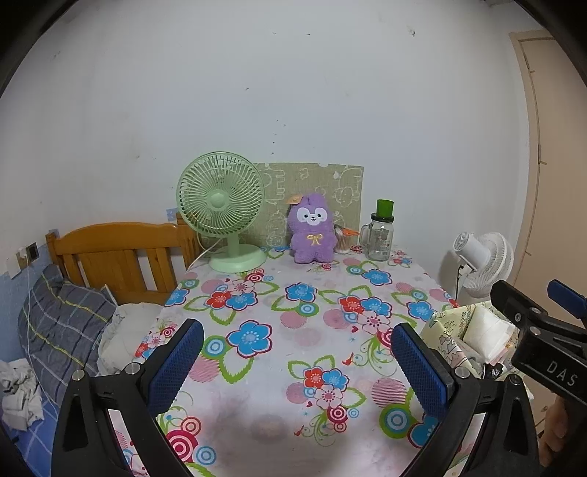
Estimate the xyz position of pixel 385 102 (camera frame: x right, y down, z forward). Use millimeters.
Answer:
(306, -529, 598)

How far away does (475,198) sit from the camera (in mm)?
755

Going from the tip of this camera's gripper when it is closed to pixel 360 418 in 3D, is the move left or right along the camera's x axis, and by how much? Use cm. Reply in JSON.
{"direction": "right", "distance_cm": 8.6}

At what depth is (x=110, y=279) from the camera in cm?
73.3

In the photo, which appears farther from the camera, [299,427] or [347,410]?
[347,410]

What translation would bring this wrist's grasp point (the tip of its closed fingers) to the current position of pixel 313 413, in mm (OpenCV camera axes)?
(23, 174, 117)

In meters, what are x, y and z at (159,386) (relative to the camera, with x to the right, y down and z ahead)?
(-0.050, 0.048, 0.062)

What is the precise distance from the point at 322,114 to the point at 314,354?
669 millimetres

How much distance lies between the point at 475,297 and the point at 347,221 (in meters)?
0.626

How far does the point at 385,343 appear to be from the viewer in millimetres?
365

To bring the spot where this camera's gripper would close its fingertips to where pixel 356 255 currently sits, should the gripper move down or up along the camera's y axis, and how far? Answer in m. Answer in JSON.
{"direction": "up", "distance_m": 0.037}

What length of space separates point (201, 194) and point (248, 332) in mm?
320

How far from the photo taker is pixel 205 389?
0.272 m

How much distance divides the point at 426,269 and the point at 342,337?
698 millimetres

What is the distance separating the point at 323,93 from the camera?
58.3 centimetres

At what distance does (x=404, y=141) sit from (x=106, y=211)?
1.161 m

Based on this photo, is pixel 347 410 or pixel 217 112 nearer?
pixel 347 410

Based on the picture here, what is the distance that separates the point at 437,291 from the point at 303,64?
79.4 centimetres

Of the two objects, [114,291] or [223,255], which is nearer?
[223,255]

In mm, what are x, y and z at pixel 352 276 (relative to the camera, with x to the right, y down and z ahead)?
(151, 52, 592)

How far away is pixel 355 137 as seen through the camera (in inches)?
25.61

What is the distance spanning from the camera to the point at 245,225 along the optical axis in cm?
55.3

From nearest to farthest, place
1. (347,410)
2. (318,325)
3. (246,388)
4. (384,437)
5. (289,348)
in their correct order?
(384,437)
(347,410)
(246,388)
(289,348)
(318,325)

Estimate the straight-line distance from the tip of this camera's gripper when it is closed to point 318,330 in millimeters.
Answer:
293

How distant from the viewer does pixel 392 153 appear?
0.675 meters

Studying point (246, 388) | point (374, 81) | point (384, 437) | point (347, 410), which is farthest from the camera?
point (374, 81)

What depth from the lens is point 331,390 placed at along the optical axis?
28.2 cm
